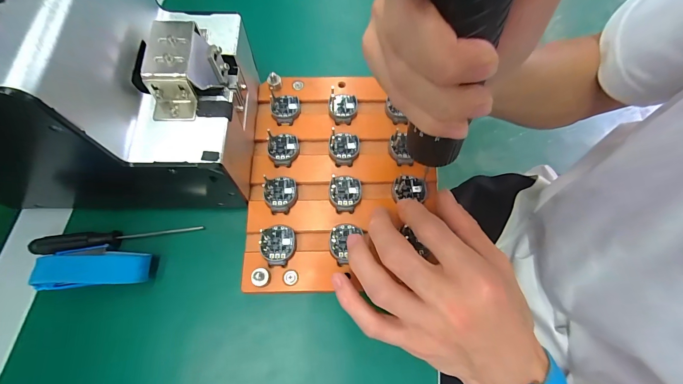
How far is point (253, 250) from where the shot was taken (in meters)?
0.230

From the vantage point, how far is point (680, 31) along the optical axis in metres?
0.219

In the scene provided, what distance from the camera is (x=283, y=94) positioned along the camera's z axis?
28.0 cm

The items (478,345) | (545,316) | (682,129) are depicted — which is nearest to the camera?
(478,345)

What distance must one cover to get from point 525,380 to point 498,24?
0.660ft

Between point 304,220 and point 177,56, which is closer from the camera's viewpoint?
point 177,56

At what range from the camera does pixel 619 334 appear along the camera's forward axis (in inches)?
9.31

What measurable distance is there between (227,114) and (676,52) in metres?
0.311

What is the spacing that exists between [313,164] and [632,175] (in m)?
0.236

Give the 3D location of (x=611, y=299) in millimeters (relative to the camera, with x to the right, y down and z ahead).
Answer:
(209, 83, 245)

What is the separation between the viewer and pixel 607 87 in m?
0.272

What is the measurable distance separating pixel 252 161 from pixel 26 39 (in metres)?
0.144

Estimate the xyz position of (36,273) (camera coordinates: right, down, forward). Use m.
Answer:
(-0.204, 0.054, 0.212)

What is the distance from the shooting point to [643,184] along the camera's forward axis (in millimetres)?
223

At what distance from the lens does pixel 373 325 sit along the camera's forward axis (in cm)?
18.6

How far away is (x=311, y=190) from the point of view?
0.817 feet

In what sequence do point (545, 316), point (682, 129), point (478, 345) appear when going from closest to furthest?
point (478, 345) < point (682, 129) < point (545, 316)

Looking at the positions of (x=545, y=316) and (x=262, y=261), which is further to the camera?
(x=545, y=316)

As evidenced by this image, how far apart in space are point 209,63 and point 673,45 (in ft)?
1.055

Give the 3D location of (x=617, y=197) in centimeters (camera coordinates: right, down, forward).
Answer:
(21.0, 0.4, 24.1)

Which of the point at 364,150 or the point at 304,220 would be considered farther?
the point at 364,150

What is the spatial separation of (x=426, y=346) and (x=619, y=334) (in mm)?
165

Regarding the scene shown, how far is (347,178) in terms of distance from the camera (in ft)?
0.813
